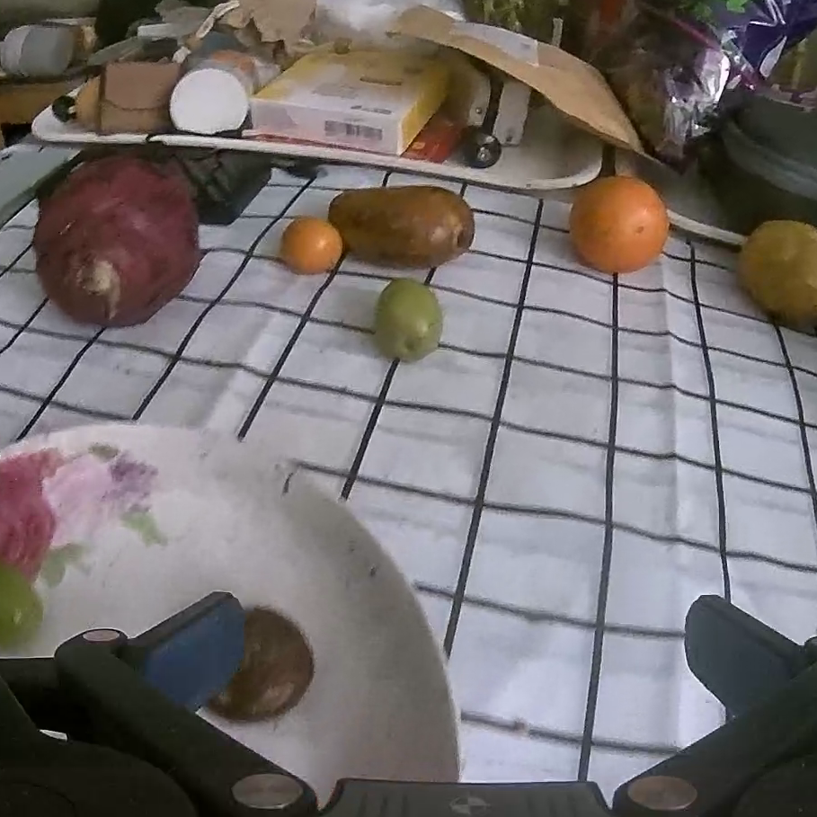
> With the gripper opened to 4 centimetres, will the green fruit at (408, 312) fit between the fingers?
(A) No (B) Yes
B
